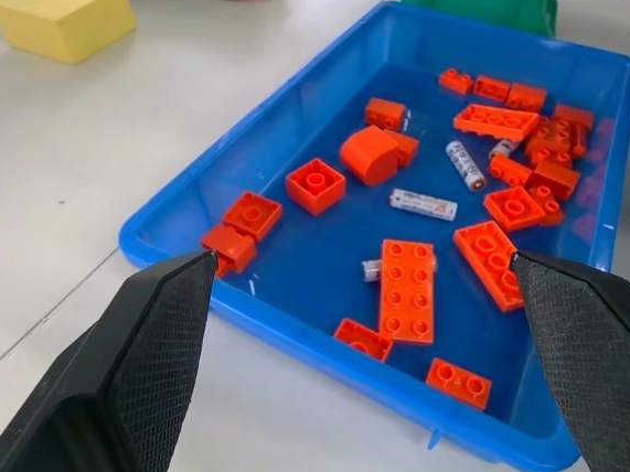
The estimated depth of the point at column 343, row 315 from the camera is 25.3 centimetres.
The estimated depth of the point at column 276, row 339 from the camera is 20.5 centimetres.
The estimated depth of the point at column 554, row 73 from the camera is 36.5 centimetres.
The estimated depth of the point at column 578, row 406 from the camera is 7.5 centimetres.
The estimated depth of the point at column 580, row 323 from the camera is 7.5 centimetres.
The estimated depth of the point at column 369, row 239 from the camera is 28.8 centimetres.
